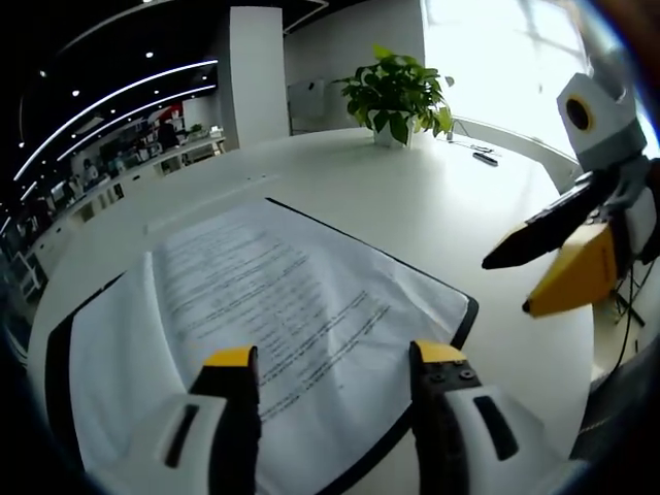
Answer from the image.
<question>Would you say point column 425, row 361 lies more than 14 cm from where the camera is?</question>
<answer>No.</answer>
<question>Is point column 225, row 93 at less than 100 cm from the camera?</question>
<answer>No.</answer>
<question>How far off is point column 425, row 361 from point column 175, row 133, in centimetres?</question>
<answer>481.8 cm.</answer>
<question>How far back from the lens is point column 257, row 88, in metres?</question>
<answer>2.045 m.</answer>
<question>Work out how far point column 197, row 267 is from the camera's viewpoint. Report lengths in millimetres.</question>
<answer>183 mm.</answer>
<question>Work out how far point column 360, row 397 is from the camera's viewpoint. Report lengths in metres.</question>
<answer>0.094 m.</answer>
